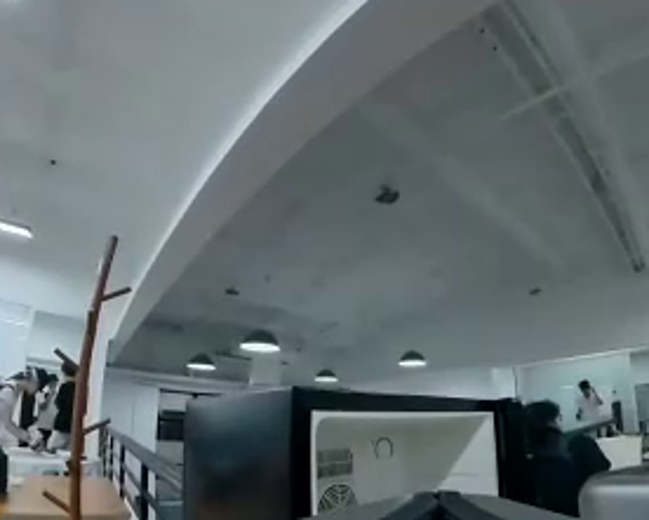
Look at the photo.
What's the 3D distance the spot near x=356, y=464 to point x=360, y=238? Answer in a sentence.
Answer:
My estimate is 3.57m.
Could you estimate how far the spot near x=356, y=464 is from the camera? Answer in a sentence.
Answer:
It's about 0.55m away.
What is the distance between the camera and point x=645, y=22? Tell me briefly.
Answer:
About 1.42m from the camera.
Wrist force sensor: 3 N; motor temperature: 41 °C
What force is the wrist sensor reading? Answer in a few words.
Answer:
3 N
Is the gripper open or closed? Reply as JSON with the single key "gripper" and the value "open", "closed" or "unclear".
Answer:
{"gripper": "unclear"}
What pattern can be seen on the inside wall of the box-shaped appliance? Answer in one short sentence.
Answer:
It has groups of small vent slots, one of them in a round shape.
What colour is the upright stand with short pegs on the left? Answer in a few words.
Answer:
Reddish brown
